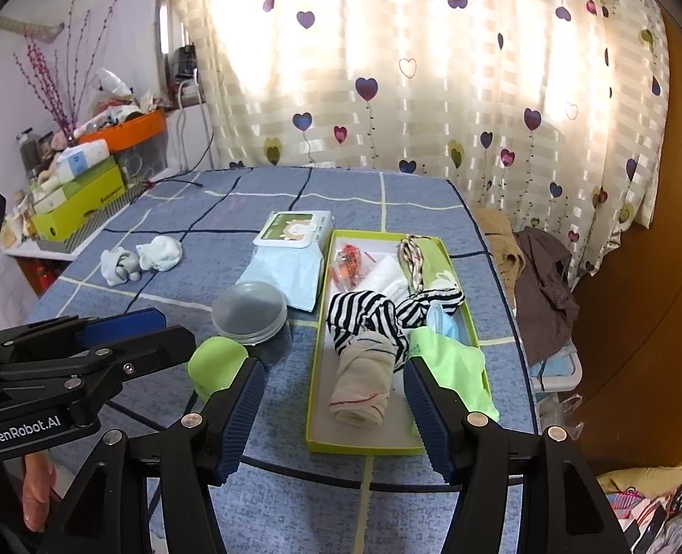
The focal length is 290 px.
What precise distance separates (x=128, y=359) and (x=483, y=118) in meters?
0.767

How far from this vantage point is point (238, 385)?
0.303ft

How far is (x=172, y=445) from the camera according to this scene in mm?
58

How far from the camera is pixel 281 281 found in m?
0.294

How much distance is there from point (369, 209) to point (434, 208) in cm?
12.7

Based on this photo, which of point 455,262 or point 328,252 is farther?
point 455,262

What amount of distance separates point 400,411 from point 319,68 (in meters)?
0.716

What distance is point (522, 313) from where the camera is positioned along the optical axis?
0.620m

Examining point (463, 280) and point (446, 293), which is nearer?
point (446, 293)

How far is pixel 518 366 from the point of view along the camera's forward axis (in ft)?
0.835

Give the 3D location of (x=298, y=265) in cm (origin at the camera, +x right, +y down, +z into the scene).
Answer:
(-4.4, -1.2, 29.6)

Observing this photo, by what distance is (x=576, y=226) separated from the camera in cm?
67.2

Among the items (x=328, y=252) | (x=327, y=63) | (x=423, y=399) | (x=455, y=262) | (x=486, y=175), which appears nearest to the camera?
(x=423, y=399)

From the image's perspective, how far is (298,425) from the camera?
22.3cm

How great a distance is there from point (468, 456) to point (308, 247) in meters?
0.265

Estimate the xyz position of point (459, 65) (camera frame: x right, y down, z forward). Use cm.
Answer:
(28.3, -50.4, 50.2)

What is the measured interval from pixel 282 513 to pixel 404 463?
0.107m

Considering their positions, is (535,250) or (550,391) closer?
(550,391)

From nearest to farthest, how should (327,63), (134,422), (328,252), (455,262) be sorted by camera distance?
(134,422)
(328,252)
(455,262)
(327,63)

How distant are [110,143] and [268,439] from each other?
82.8 cm

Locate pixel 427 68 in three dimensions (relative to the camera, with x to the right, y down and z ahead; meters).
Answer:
(0.207, -0.492, 0.526)

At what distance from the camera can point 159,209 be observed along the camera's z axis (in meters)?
0.532

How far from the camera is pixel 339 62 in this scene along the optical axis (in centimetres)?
56.8
